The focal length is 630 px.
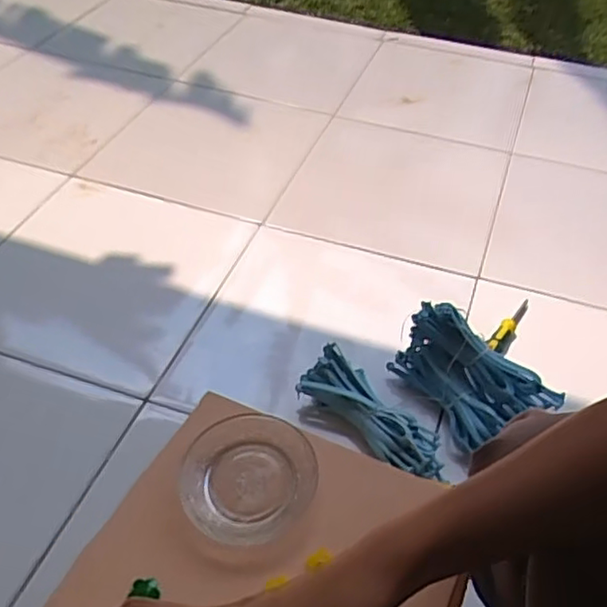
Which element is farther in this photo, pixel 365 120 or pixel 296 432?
pixel 365 120

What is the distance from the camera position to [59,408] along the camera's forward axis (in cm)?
89.0

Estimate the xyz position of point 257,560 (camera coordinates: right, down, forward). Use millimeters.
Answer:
(-35, 200, 497)

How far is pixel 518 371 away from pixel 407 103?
0.735 metres

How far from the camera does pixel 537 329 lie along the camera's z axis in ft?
3.100

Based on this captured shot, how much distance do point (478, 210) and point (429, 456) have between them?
0.760 m

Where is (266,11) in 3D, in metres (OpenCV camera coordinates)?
(-0.089, -0.717, 1.538)

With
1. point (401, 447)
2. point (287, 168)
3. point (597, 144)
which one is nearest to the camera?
point (401, 447)

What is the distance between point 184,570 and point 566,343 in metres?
0.683

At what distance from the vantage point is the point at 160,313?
98.3 cm

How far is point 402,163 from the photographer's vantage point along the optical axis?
1.291 meters

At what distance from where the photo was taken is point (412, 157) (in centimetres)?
128.1

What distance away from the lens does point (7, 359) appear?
907 millimetres

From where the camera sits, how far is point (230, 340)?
0.940m

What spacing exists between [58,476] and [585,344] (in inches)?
30.84

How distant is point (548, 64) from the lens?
1.358 metres

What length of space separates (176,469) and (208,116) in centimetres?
90.9

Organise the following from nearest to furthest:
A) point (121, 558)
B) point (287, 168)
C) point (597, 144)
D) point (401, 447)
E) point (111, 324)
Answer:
point (121, 558) < point (401, 447) < point (111, 324) < point (597, 144) < point (287, 168)

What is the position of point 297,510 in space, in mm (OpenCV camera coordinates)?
(-4, 167, 514)

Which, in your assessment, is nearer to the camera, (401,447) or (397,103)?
(401,447)

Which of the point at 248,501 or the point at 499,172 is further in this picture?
the point at 499,172

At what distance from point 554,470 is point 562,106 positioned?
3.676 feet

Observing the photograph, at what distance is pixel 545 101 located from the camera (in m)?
1.246
